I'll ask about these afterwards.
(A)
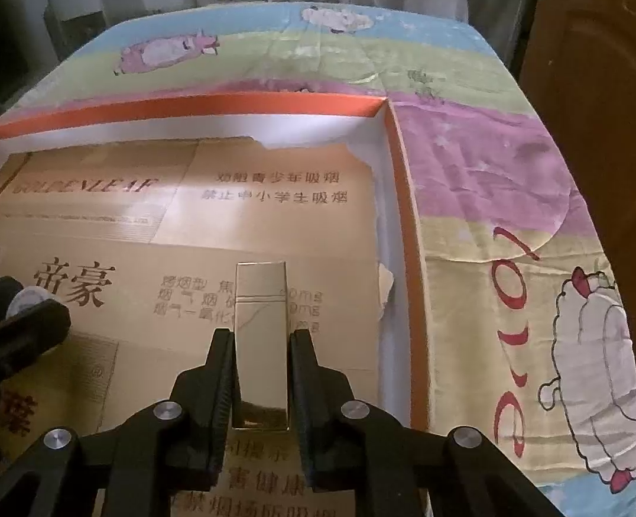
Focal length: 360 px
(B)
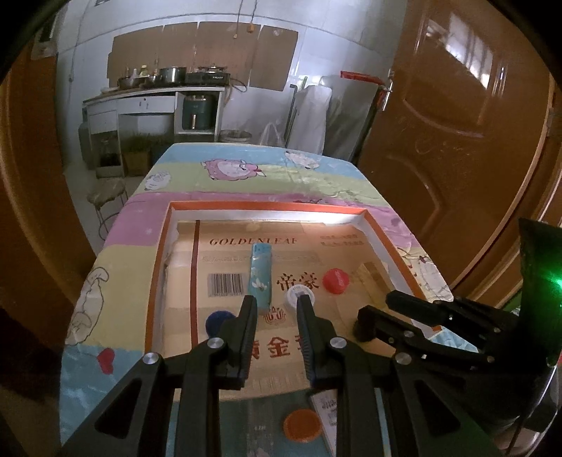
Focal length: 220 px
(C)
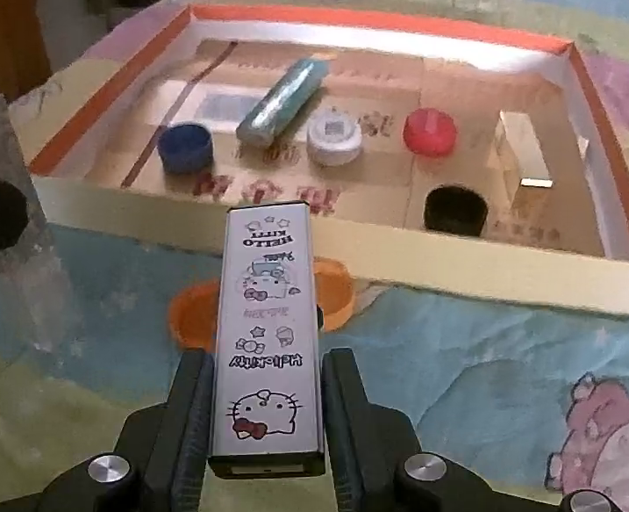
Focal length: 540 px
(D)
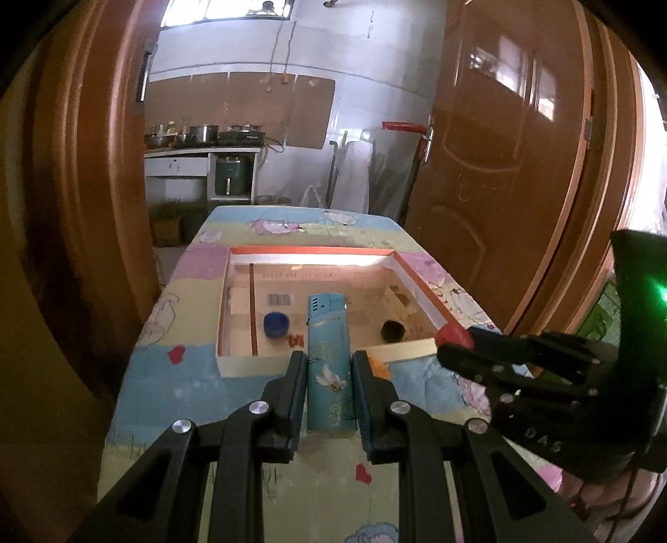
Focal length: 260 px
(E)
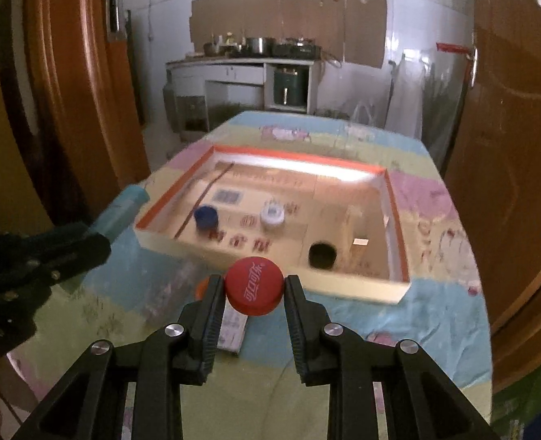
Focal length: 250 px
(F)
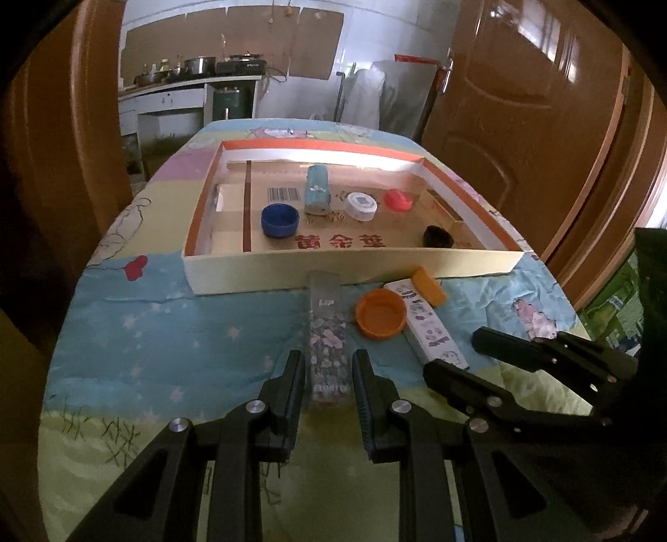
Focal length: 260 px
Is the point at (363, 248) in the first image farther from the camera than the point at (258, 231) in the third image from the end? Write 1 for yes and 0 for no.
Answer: 0
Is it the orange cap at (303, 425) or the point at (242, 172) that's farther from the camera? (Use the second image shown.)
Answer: The point at (242, 172)
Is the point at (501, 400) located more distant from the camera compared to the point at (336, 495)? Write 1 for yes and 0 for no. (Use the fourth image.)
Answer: 0
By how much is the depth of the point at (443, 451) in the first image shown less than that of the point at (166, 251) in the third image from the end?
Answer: 1544 millimeters
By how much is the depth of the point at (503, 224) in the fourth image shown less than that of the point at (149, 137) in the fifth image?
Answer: 1638 millimeters
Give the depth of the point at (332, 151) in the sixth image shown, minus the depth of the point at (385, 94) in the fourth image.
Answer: -1423 millimeters
